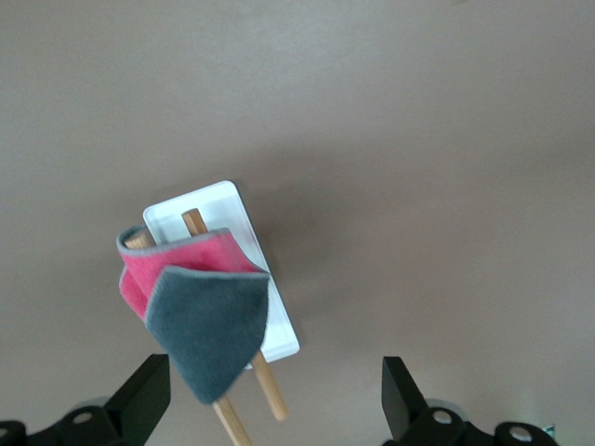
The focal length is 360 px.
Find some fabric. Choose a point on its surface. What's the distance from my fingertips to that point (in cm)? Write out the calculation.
Where the fingertips would meet: pixel (277, 363), depth ≈ 16.4 cm
Fabric: pixel (199, 295), depth ≈ 29.2 cm
Ahead = object depth − fingertip depth = 29.2 − 16.4 = 12.8 cm
Right of the fingertips ≈ -7.1 cm
Down from the fingertips ≈ -0.7 cm
Total distance = √(ahead² + right² + down²) = √(12.8² + (-7.1)² + (-0.7)²) = 14.7 cm
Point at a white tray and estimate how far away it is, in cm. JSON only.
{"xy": [219, 204], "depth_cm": 39.8}
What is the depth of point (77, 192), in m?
0.384
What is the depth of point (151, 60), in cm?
35.1
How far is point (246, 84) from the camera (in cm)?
36.7
